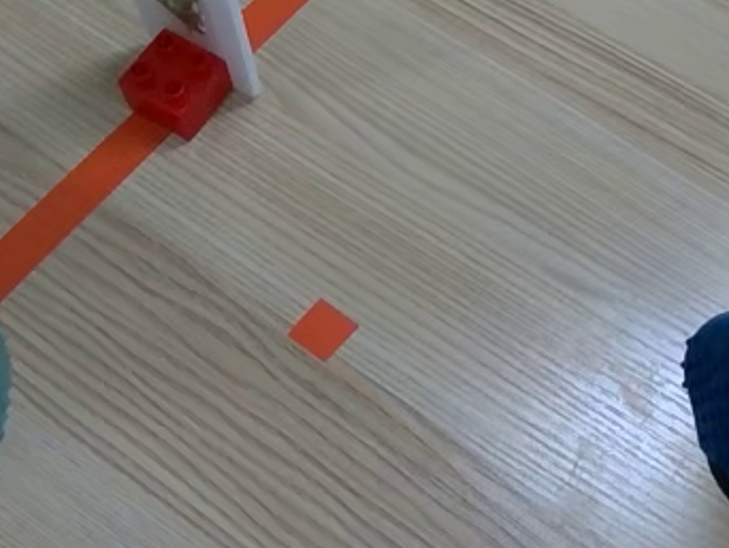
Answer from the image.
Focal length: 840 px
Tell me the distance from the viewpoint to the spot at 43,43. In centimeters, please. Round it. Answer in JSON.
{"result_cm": 39}
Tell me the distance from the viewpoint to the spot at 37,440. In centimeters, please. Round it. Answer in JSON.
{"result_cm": 31}
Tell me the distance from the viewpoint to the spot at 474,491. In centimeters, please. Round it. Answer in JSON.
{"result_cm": 30}
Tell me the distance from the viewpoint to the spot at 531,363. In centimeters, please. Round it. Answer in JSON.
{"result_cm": 32}
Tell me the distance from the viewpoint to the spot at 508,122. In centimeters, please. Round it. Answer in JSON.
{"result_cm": 37}
